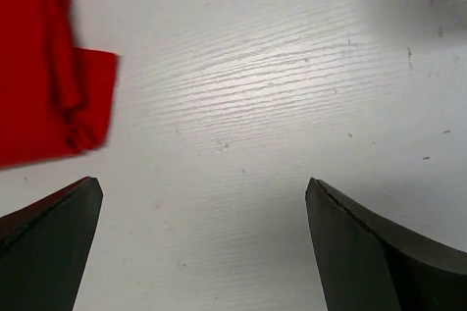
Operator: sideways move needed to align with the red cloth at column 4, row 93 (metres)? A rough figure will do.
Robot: To line the gripper up with the red cloth at column 4, row 93, it needs to move 0.19 metres to the left.
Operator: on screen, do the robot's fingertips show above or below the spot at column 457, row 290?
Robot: The robot's fingertips appear above the spot at column 457, row 290 in the photo.
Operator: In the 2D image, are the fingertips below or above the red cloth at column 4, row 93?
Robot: In the 2D image, the fingertips are below the red cloth at column 4, row 93.
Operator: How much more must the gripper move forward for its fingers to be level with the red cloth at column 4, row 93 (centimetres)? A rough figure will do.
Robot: Along the tool axis, the red cloth at column 4, row 93 sits beyond the tool tip by 17 centimetres.
